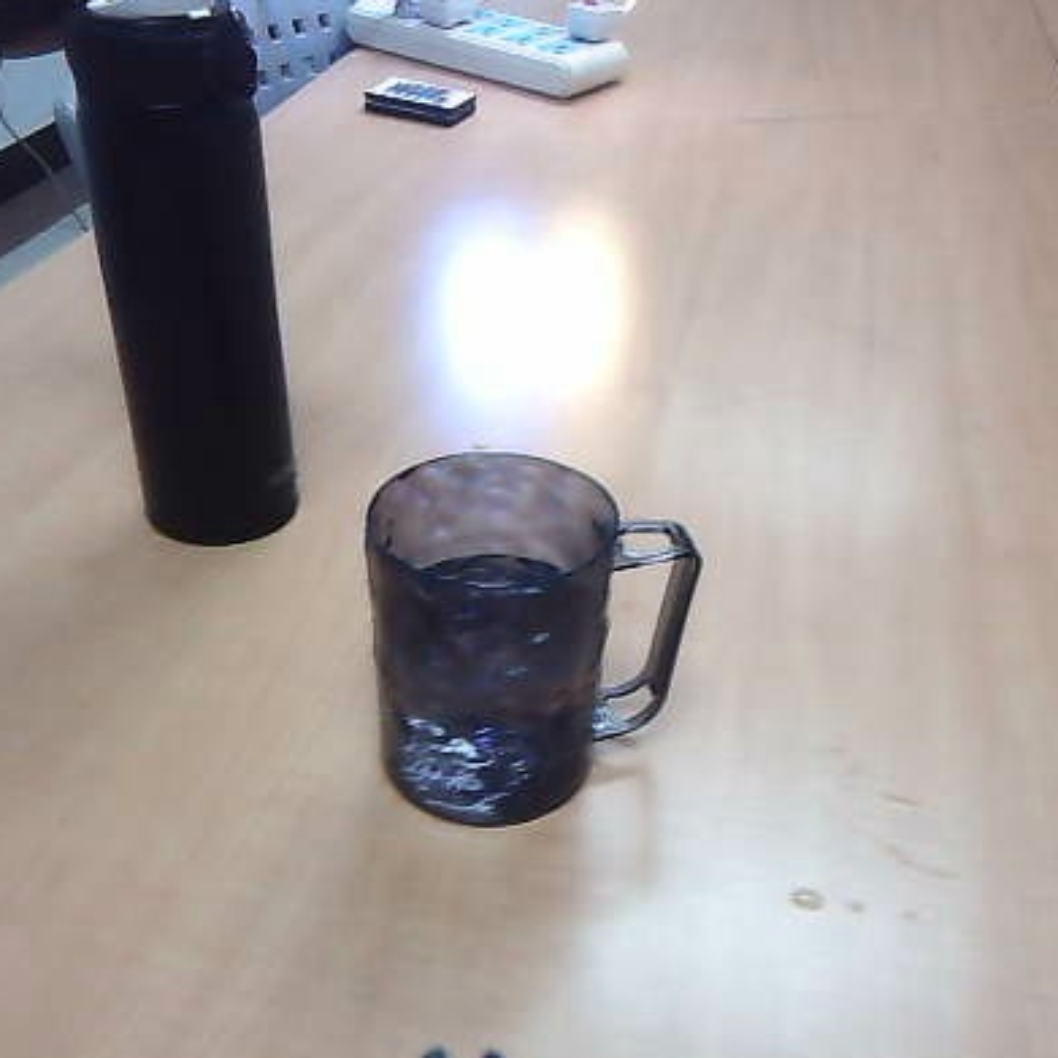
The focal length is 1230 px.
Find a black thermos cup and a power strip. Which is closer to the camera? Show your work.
Black thermos cup: pixel (161, 79), depth ≈ 41.8 cm
Power strip: pixel (504, 47), depth ≈ 113.1 cm
Compare the depths: 41.8 < 113.1
Closer to the camera: black thermos cup
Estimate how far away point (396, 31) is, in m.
1.19
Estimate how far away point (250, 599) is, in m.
0.49
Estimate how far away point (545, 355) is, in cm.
68.7
